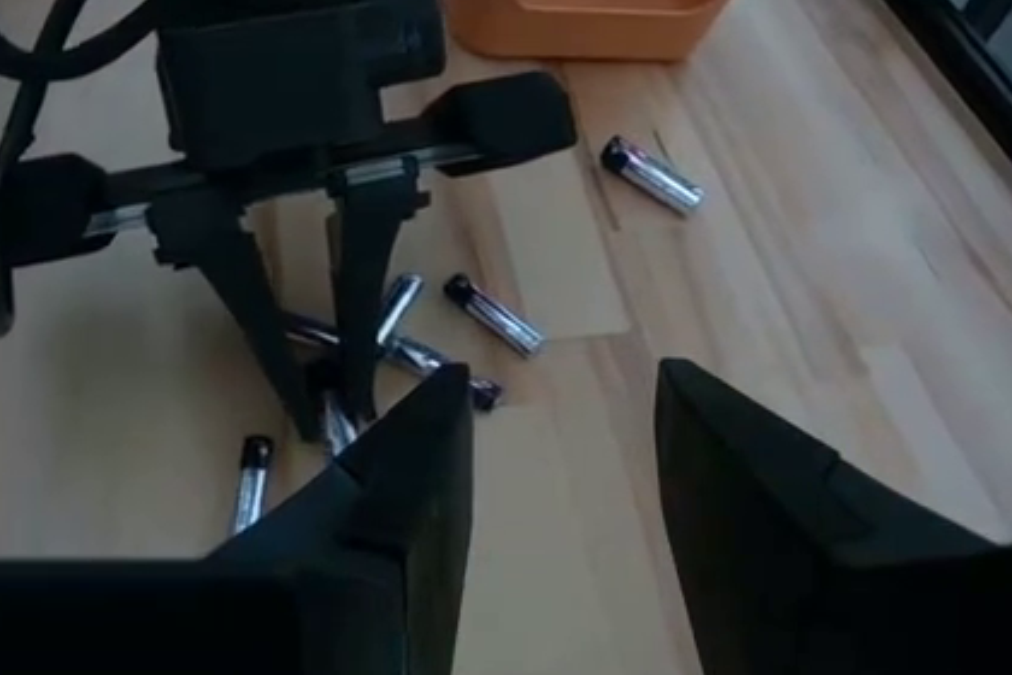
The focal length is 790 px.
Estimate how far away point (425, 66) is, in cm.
21.5
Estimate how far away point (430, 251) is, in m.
0.321
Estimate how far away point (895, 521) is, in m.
0.062
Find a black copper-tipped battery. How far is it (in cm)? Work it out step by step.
Position in the image: (627, 160)
Endpoints: (606, 148), (698, 205)
Apparent span = √((698 − 606)² + (205 − 148)²) = 108 px
Physical span ≈ 4.9 cm
Distance from the camera = focal length × physical span ÷ apparent span = 790 × 4.9 ÷ 108 = 35.8 cm
